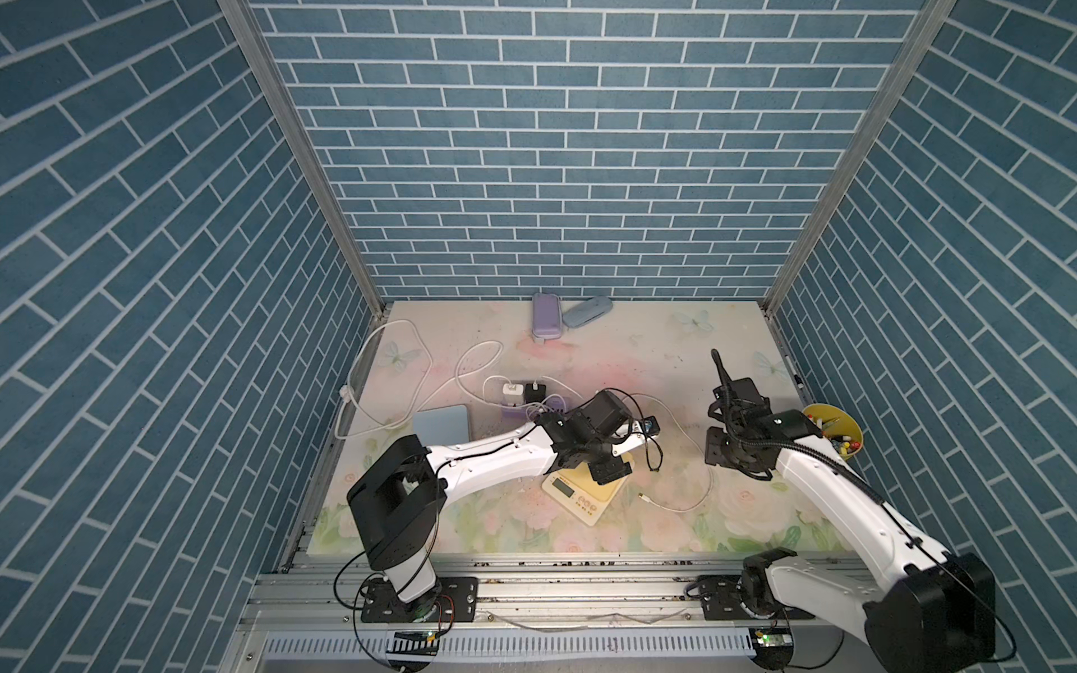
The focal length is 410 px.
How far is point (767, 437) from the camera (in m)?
0.570
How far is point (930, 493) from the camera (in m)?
0.741
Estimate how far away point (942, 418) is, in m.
0.718
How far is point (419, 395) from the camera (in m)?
1.033
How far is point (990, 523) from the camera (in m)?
0.642
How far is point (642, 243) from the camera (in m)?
1.106
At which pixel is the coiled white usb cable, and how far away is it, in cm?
(510, 385), 92.3 cm
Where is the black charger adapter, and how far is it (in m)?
(532, 396), 0.950 m
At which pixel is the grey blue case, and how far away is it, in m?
(593, 309), 1.198 m
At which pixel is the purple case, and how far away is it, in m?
(547, 317), 1.176 m
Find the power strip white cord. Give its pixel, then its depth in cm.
(420, 400), 101.7 cm
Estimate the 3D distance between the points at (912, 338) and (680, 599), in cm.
65.6
